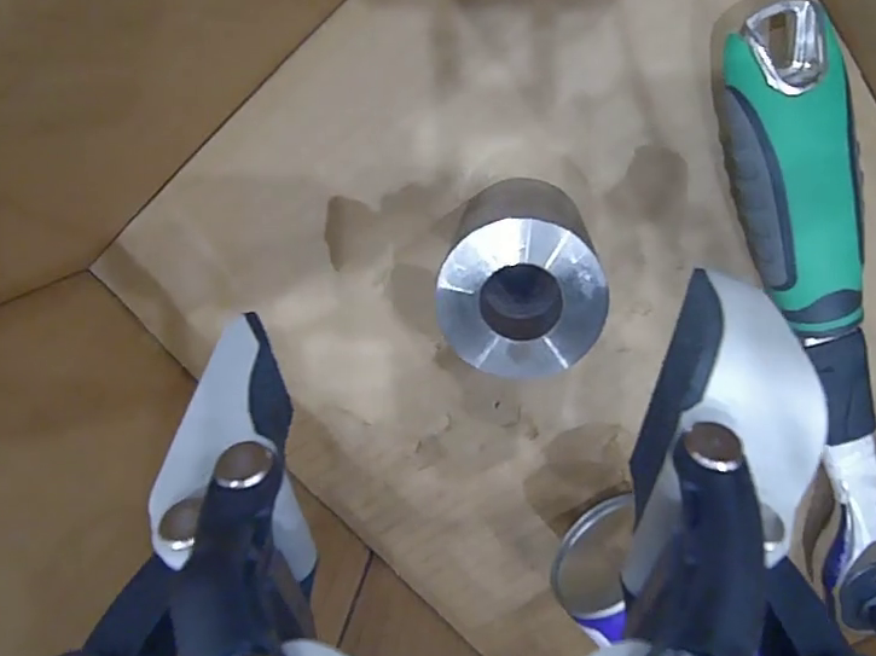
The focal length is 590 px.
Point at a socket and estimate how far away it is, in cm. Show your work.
Pixel: (521, 292)
Edge pixels: (437, 282), (604, 273)
Size in pixels = sqrt((604 - 437)**2 + (282 - 273)**2) = 167 px
True size ~ 3.7 cm
Distance = focal length * true size / size in pixels = 590 * 3.7 / 167 = 13.1 cm
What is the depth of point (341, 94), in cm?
16.4
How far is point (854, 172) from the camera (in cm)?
14.2
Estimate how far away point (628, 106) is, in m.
0.160
